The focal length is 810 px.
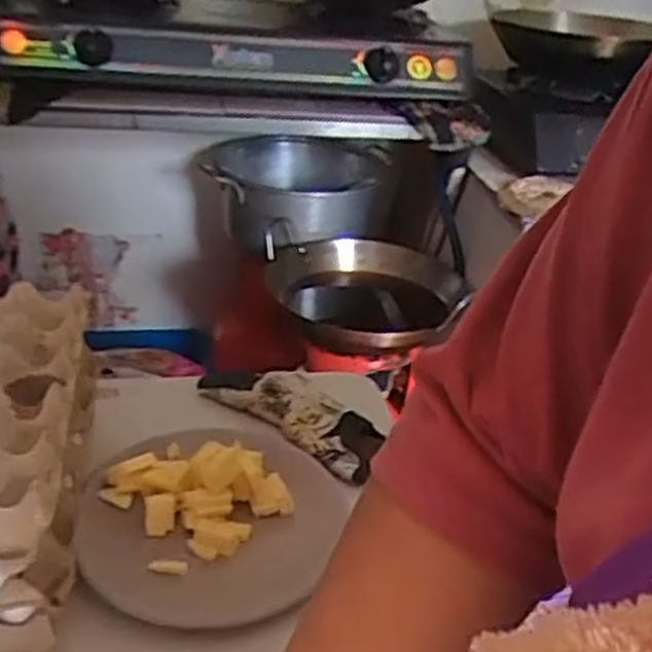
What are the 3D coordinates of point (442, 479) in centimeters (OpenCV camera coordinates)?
(4.7, 6.2, 32.7)

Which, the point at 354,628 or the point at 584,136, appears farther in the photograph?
the point at 584,136

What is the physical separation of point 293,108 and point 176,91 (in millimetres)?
176

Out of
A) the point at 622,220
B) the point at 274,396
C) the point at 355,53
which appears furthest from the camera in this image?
the point at 355,53

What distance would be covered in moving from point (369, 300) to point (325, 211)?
22.2 centimetres

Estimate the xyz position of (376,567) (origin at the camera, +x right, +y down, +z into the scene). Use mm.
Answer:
(20, 97, 324)

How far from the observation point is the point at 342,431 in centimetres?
73.9

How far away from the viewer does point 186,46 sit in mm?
1186

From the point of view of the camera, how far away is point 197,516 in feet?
2.01

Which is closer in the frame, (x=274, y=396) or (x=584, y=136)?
(x=274, y=396)

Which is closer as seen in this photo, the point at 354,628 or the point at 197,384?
the point at 354,628

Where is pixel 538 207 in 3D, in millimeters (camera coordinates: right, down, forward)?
(310, -173, 1191)

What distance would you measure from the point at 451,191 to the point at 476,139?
102mm

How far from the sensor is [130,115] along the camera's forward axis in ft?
3.83

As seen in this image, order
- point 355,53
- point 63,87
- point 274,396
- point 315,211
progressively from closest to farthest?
point 274,396 → point 63,87 → point 355,53 → point 315,211

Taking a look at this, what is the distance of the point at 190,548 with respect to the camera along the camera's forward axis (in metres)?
0.61

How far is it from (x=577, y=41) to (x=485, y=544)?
1125mm

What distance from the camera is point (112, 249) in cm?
171.6

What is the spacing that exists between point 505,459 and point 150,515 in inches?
14.65

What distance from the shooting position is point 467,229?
1.32m

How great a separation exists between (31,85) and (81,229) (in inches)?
23.67

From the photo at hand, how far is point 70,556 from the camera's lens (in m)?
0.52

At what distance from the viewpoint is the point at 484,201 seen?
128.2 centimetres
